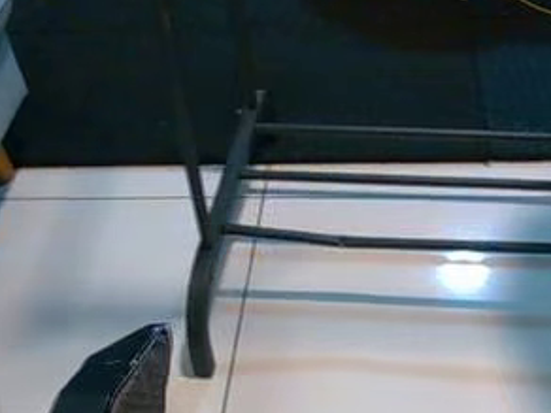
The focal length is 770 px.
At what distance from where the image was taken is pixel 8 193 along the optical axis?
1.302 meters

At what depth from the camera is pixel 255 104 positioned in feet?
3.876

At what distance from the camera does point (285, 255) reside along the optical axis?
1129 mm

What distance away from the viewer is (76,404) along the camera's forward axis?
8.6 cm

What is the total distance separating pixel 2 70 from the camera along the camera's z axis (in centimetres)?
114.3

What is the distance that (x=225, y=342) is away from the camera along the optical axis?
3.344ft

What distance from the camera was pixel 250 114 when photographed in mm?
1158
